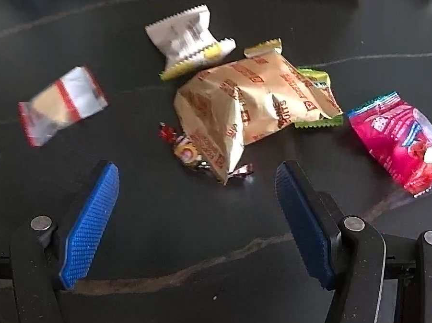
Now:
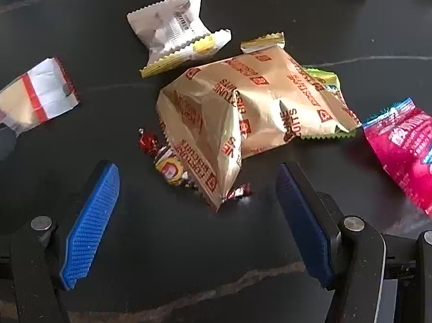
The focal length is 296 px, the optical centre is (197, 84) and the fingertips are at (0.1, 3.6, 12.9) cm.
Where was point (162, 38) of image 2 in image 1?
[177, 47]
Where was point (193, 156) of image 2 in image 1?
[205, 142]
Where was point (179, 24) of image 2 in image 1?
[190, 35]
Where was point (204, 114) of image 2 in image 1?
[213, 107]
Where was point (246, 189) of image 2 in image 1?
[249, 168]
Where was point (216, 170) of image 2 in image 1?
[223, 151]
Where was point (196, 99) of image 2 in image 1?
[207, 96]
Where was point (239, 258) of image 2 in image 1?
[244, 228]
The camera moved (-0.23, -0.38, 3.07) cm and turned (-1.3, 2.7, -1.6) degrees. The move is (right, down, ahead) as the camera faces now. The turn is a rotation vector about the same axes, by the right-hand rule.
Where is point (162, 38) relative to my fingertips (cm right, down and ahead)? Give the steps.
In image 1: (177, 47)
Lens distortion: small
With the camera's turn undone = (177, 47) rotated by (1.3, -2.7, 1.6) degrees = (164, 39)
Shift in x = 164 - 162 = 2 px, too small to triangulate
Estimated depth ≈ 15.3 cm
Right of the camera = (x - centre x) · depth / focal length = (162 - 197) · 15.3 / 296 = -1.8 cm
Down from the camera = (y - centre y) · depth / focal length = (38 - 84) · 15.3 / 296 = -2.4 cm
Offset = (right, down, depth) - fingertips = (-1.8, -2.4, 15.3) - (0.1, 3.6, 12.9) = (-1.9, -6.0, 2.4) cm
Between the fingers? no
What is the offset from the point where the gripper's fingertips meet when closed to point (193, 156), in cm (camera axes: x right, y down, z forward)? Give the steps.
In image 1: (205, 142)
Lens distortion: small
With the camera's turn undone = (205, 142) rotated by (1.3, -2.7, 1.6) degrees = (190, 135)
Shift in y = 135 - 156 = -21 px
Pixels from centre = 135 - 84 = 51 px
Depth = (focal length · move down - pixels from centre · move ahead) / shift = (296 · (-0.38) - 51 · 3.07) / (-21) = (-112.48 - 156.57) / (-21) = -269.05 / (-21) = 12.8 cm
Right of the camera = (x - centre x) · depth / focal length = (193 - 197) · 12.8 / 296 = -0.2 cm
Down from the camera = (y - centre y) · depth / focal length = (156 - 84) · 12.8 / 296 = 3.1 cm
Offset = (right, down, depth) - fingertips = (-0.2, 3.1, 12.8) - (0.1, 3.6, 12.9) = (-0.3, -0.5, -0.1) cm
Between the fingers? yes
